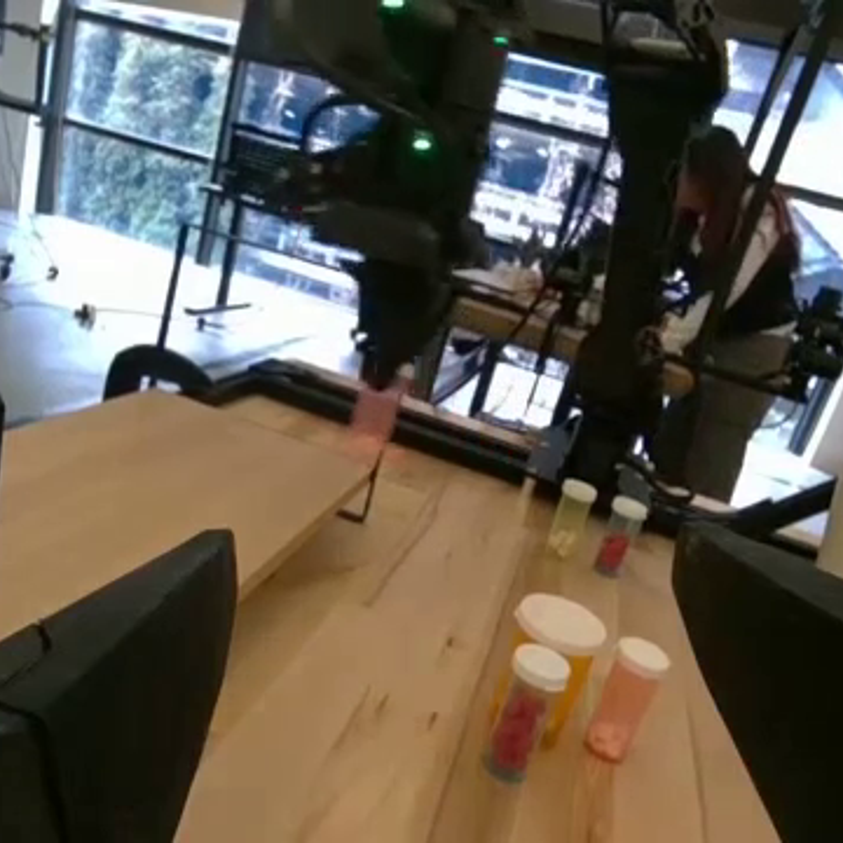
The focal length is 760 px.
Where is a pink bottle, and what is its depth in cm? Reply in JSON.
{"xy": [640, 666], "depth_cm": 38.2}
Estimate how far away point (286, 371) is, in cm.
86.3
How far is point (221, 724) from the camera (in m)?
0.347
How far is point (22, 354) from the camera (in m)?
2.993
